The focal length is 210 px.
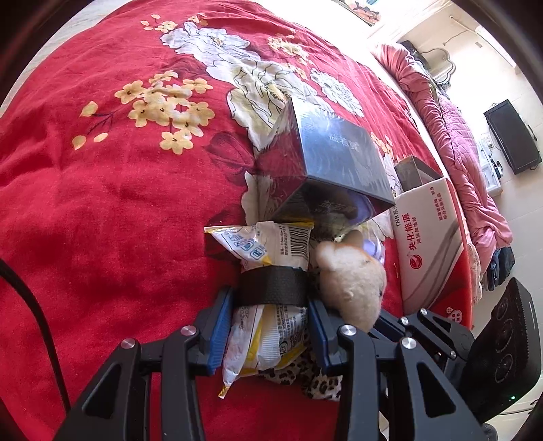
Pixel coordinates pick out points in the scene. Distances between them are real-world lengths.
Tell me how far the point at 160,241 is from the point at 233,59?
0.783 ft

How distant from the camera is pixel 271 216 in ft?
0.44

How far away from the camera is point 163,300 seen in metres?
0.10

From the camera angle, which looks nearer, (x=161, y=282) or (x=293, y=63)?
(x=161, y=282)

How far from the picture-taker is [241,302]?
0.10m

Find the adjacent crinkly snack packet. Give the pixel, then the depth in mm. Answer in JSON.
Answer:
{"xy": [267, 244], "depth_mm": 112}

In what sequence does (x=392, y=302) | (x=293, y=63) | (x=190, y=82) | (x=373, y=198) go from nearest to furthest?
(x=373, y=198)
(x=190, y=82)
(x=392, y=302)
(x=293, y=63)

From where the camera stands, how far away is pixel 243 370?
89 millimetres

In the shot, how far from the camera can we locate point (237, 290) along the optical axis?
0.11 metres

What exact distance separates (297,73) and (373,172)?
21.9cm

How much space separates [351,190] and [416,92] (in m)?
1.04

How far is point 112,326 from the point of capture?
0.08 meters

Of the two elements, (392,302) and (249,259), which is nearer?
(249,259)

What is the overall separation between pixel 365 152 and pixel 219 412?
194 millimetres

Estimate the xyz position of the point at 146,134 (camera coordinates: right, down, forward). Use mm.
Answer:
(-86, -72, 114)

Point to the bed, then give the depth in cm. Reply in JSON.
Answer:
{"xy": [101, 203], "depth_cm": 8.9}

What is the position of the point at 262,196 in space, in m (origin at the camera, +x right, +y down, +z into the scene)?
(-0.005, -0.029, 0.149)

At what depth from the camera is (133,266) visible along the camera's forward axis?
0.316ft

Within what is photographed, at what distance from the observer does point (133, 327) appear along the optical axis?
89 mm
